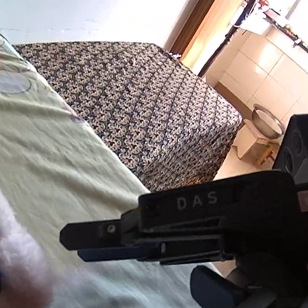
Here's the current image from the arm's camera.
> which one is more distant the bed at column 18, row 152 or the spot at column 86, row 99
The spot at column 86, row 99
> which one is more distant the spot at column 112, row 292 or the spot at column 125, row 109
The spot at column 125, row 109
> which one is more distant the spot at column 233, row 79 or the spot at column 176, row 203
The spot at column 233, row 79
